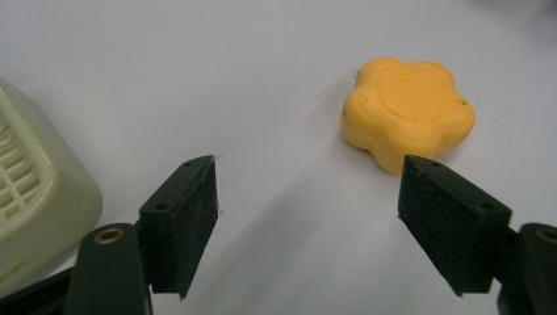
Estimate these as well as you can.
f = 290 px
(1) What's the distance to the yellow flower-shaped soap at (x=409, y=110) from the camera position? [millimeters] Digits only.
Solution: 137
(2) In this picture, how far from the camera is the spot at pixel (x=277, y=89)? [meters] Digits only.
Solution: 0.187
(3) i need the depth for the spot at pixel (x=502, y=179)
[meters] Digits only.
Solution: 0.157
